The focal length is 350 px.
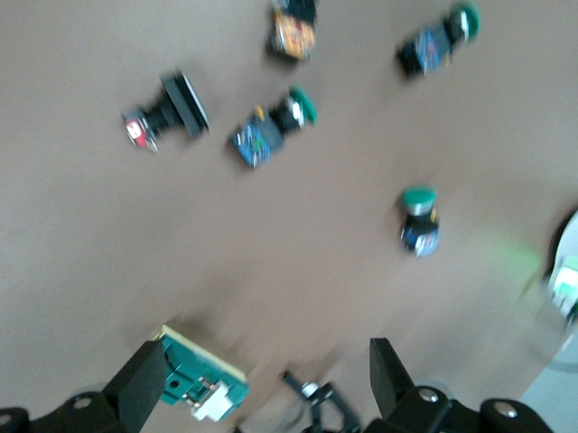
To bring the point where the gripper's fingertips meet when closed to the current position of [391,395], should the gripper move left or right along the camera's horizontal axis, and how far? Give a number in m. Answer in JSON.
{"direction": "right", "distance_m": 0.044}

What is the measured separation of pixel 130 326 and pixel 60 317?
0.196 ft

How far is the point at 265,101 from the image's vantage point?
324 millimetres

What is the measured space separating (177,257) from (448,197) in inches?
13.21

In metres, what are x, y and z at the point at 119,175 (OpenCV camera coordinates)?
(-0.146, -0.036, 0.296)

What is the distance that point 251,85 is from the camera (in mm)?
315

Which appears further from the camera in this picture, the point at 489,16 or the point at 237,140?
the point at 489,16

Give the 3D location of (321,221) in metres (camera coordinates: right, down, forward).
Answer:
(0.033, 0.004, 0.384)

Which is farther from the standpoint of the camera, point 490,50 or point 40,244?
point 490,50

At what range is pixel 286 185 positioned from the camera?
0.356 meters

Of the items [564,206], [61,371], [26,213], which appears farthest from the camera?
[564,206]

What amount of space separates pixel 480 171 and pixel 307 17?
0.304m

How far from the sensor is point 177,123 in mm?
287

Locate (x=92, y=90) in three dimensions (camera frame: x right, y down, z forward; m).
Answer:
(-0.156, -0.100, 0.272)

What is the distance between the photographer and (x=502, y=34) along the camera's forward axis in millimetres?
405

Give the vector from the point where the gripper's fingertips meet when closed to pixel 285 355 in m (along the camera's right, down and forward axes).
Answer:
(0.004, 0.107, 0.255)

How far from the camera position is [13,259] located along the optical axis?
0.934 feet

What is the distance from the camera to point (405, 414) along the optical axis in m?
0.094

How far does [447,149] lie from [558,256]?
0.300m

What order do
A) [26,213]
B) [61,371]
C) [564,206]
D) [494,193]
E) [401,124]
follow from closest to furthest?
[26,213] < [61,371] < [401,124] < [494,193] < [564,206]

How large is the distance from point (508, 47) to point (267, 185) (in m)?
0.336

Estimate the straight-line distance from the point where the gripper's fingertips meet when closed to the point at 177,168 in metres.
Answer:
0.203

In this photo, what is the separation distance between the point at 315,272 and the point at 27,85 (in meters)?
0.311

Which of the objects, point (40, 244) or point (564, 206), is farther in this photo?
point (564, 206)

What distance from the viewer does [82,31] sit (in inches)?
10.20

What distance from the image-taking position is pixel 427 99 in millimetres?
391

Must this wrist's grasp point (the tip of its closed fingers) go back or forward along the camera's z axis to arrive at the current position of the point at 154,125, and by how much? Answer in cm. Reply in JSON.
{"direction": "forward", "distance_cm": 11.5}
